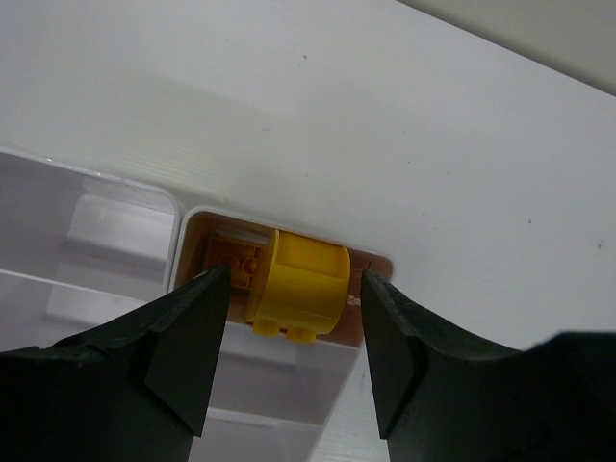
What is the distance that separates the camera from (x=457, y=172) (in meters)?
0.327

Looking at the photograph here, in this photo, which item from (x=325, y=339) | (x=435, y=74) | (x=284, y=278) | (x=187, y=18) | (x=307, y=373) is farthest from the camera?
(x=435, y=74)

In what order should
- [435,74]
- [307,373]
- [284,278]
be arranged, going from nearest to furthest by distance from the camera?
[284,278], [307,373], [435,74]

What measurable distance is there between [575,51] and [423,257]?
0.738 ft

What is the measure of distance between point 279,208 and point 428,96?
16.2 cm

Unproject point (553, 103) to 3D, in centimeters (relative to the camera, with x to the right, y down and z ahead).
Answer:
(22.9, -12.2, 34.8)

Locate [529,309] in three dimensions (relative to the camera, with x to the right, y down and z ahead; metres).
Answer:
(0.201, 0.068, 0.340)

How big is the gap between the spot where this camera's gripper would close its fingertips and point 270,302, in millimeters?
14

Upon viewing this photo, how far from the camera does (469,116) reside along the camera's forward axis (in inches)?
12.99

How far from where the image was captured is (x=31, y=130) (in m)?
0.260

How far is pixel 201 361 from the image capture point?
0.114 m

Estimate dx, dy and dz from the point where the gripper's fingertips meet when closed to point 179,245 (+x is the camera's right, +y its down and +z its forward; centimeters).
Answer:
(-4.7, -1.2, 0.7)

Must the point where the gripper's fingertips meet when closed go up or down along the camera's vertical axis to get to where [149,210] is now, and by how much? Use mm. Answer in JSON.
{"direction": "up", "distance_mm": 34}

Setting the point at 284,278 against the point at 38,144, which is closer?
the point at 284,278

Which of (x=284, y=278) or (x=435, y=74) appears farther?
(x=435, y=74)

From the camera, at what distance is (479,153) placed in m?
0.332

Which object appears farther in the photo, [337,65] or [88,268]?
[337,65]

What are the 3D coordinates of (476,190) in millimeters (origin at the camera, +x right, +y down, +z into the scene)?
(148, -39, 331)

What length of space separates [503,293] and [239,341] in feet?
0.766

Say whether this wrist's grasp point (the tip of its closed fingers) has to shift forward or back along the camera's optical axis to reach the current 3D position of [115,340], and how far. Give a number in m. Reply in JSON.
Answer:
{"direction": "back", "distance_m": 0.072}

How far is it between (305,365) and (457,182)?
7.84 inches

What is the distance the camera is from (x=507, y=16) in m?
0.308

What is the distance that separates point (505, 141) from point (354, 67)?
152 millimetres

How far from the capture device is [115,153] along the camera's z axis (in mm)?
271

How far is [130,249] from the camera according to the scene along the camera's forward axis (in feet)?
0.881

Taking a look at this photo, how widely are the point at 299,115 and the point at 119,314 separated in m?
0.199

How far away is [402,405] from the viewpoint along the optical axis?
0.082m
